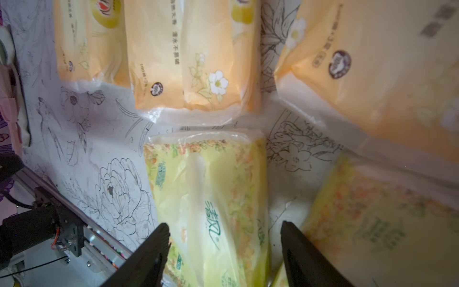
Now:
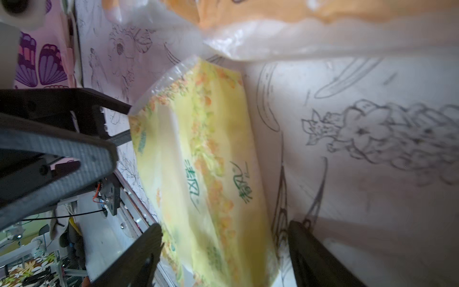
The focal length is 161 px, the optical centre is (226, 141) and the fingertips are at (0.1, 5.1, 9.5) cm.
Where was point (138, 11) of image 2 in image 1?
[93, 87]
